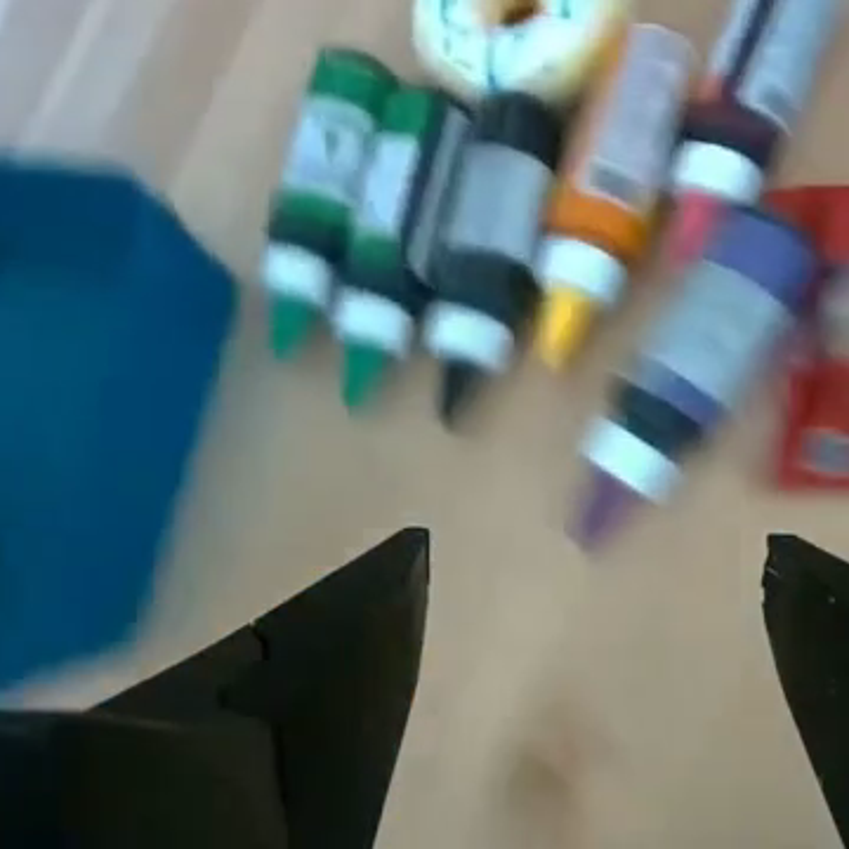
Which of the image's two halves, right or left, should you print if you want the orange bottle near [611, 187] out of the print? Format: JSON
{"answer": "left"}

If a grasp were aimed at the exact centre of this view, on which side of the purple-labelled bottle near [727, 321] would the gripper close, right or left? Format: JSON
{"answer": "left"}

